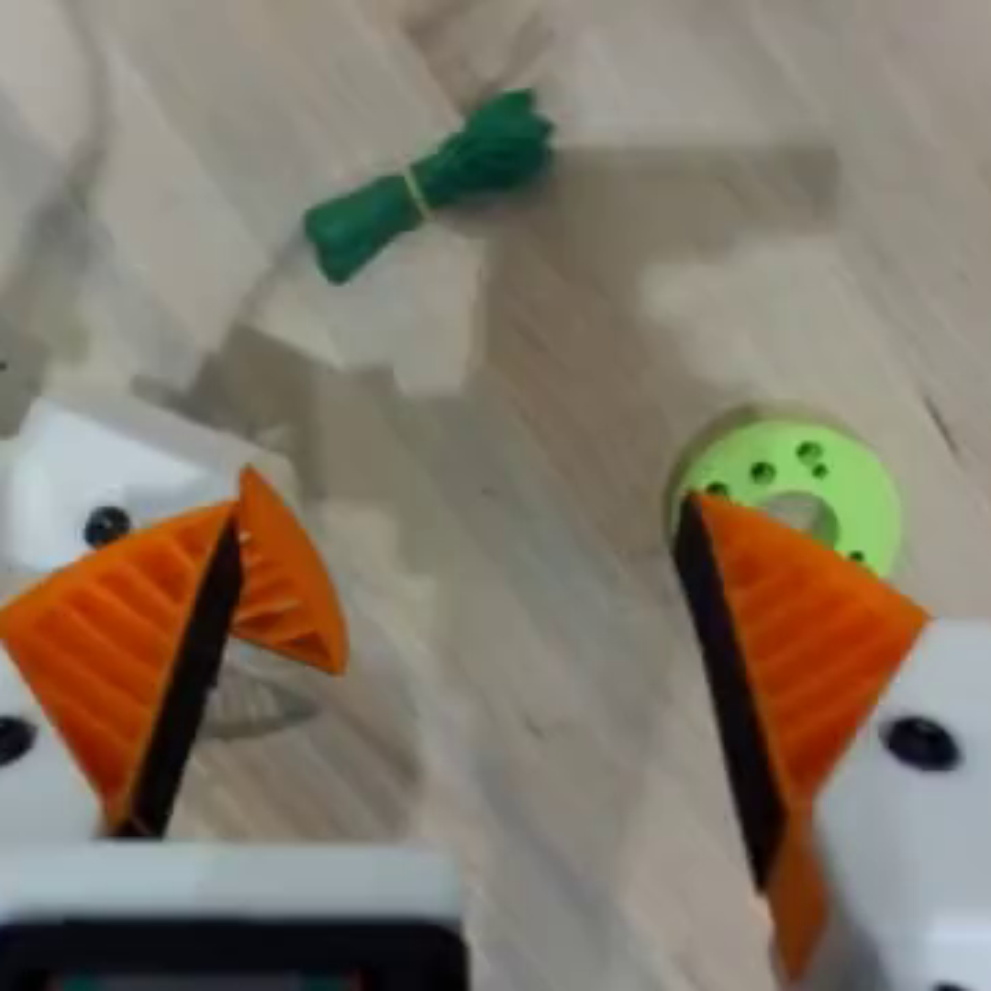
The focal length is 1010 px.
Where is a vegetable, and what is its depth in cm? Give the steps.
Pixel: (430, 188)
Endpoints: (310, 244), (550, 122)
Span in the image = sqrt((550 - 310)^2 + (244 - 122)^2) = 269 px
Actual span ≈ 9.7 cm
Distance from the camera = focal length * actual span / span in the image = 1010 * 9.7 / 269 = 36.4 cm
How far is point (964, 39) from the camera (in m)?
0.368
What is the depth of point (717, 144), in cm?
38.1
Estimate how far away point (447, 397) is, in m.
0.410
